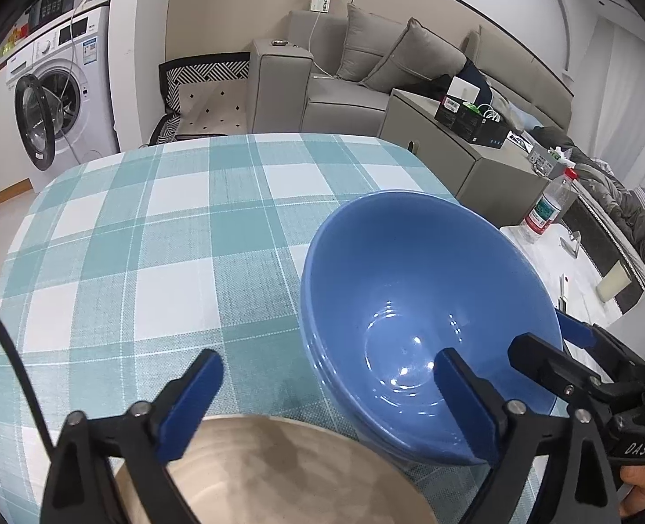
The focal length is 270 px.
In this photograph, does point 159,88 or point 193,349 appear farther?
point 159,88

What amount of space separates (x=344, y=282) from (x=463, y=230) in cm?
9.9

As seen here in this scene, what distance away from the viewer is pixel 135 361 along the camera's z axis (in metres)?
0.161

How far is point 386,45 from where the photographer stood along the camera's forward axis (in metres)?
1.036

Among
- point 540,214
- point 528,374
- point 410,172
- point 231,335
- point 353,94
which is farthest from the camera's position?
point 353,94

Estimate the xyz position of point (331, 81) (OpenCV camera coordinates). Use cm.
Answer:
(4.0, -89.1, 110.9)

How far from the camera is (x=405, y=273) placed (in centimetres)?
20.0

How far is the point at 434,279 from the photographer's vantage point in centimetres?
19.6

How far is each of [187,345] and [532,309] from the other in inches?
10.04

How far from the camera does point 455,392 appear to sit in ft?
0.269

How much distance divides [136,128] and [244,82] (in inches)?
29.05

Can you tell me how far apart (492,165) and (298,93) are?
69.2cm

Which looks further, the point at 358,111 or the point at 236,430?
the point at 358,111

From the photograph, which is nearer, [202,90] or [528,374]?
[528,374]

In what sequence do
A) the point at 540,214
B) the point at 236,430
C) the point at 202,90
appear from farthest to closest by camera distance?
the point at 202,90 > the point at 540,214 > the point at 236,430

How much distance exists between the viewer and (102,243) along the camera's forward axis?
22.0cm

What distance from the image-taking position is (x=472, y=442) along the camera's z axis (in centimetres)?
6.3

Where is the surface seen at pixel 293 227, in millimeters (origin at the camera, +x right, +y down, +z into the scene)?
(-31, -37, 281)

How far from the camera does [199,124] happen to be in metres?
1.374

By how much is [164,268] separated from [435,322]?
0.784 feet

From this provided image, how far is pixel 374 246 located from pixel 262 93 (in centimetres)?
87.5

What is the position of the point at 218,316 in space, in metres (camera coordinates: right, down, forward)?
(-0.084, 0.043, 0.202)

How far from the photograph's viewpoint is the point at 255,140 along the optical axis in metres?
0.393
